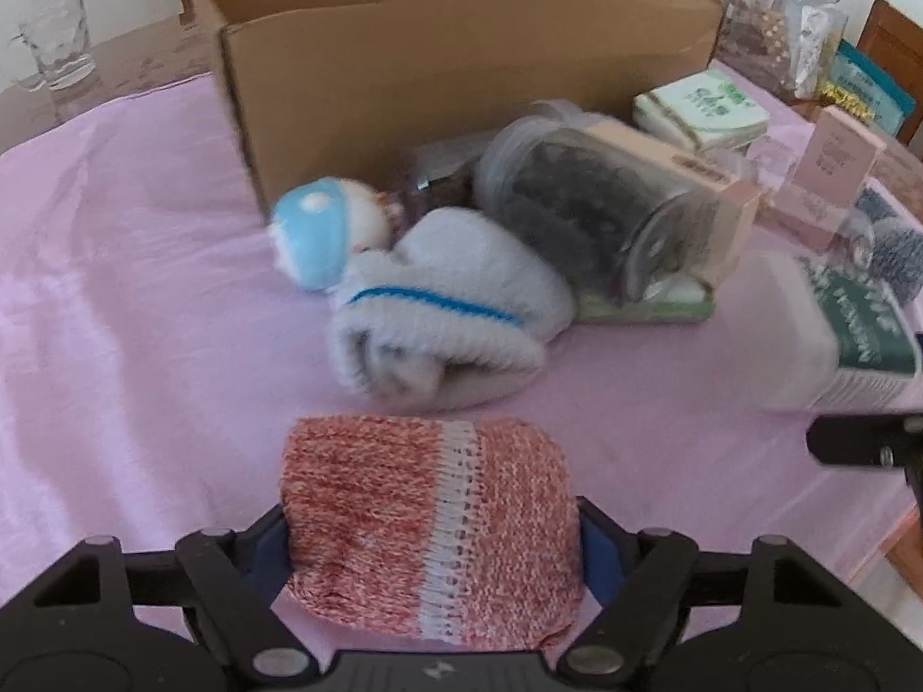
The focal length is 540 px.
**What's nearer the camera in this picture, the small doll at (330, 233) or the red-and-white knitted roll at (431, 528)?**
The red-and-white knitted roll, it seems.

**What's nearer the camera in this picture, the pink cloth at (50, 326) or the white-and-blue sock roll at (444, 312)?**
The white-and-blue sock roll, it seems.

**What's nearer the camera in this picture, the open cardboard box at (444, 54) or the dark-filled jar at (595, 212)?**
The dark-filled jar, it seems.

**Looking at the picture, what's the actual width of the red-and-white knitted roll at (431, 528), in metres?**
Maybe 0.072 m.

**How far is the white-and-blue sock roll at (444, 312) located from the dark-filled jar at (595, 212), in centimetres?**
~6.0 cm

